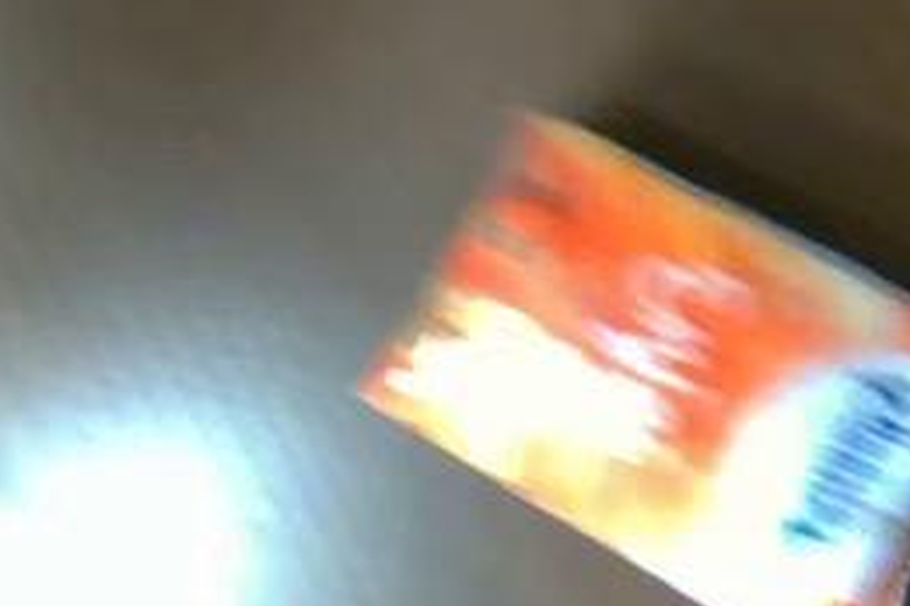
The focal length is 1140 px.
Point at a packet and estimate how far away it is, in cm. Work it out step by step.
Pixel: (656, 359)
Edges: (599, 537), (783, 231)
Size in the image = √((783 - 599)² + (537 - 231)²) = 357 px
Real size ≈ 5.1 cm
Depth = focal length × real size / size in the image = 1140 × 5.1 / 357 = 16.3 cm
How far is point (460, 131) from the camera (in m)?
0.20
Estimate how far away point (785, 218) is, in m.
0.18
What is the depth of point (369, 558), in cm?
20.8
